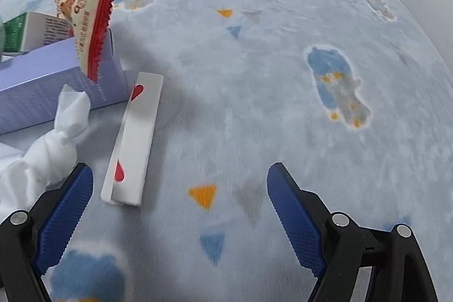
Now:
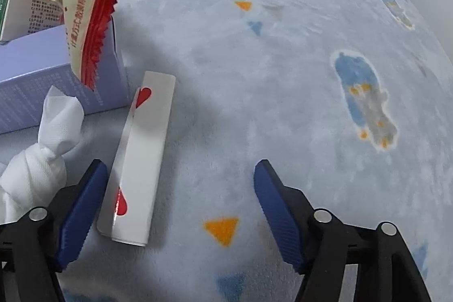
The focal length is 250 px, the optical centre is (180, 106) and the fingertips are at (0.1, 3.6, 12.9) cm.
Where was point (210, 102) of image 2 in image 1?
[193, 94]
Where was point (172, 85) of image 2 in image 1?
[161, 82]
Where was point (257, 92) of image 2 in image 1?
[233, 84]
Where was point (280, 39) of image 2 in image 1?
[256, 39]
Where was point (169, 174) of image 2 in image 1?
[159, 150]
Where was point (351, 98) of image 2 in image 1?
[322, 85]
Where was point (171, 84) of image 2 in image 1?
[160, 81]
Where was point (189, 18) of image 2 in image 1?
[178, 28]
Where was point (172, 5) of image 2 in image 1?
[163, 17]
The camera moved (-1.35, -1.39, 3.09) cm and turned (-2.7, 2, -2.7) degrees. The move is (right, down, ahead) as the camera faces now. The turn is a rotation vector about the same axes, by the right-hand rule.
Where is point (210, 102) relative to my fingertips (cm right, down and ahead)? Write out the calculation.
In image 1: (193, 94)
Lens distortion: small
Corrected for the turn = (193, 94) rotated by (2.7, -2, 2.7) degrees = (185, 83)
Parallax in x = 185 - 210 = -25 px
Pixels from centre = 185 - 180 = 5 px
Depth = (focal length * move right - pixels from centre * move ahead) / parallax = (250 * (-1.35) - 5 * 3.09) / (-25) = (-337.5 - 15.45) / (-25) = -352.95 / (-25) = 14.1 cm
Right of the camera = (x - centre x) * depth / focal length = (210 - 180) * 14.1 / 250 = 1.7 cm
Down from the camera = (y - centre y) * depth / focal length = (102 - 106) * 14.1 / 250 = -0.2 cm
From the fingertips = (right, down, depth) - fingertips = (1.7, -0.2, 14.1) - (0.1, 3.6, 12.9) = (1.6, -3.8, 1.2) cm
Would the fingertips close on that exact spot? no
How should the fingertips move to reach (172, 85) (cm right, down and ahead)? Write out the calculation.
In image 1: (161, 82)
Lens distortion: small
Corrected for the turn = (161, 82) rotated by (2.7, -2, 2.7) degrees = (154, 69)
Parallax in x = 154 - 172 = -18 px
Pixels from centre = 154 - 180 = -26 px
Depth = (focal length * move right - pixels from centre * move ahead) / parallax = (250 * (-1.35) - (-26) * 3.09) / (-18) = (-337.5 - (-80.34)) / (-18) = -257.16 / (-18) = 14.3 cm
Right of the camera = (x - centre x) * depth / focal length = (172 - 180) * 14.3 / 250 = -0.5 cm
Down from the camera = (y - centre y) * depth / focal length = (85 - 106) * 14.3 / 250 = -1.2 cm
From the fingertips = (right, down, depth) - fingertips = (-0.5, -1.2, 14.3) - (0.1, 3.6, 12.9) = (-0.6, -4.8, 1.4) cm
Would the fingertips close on that exact spot? no
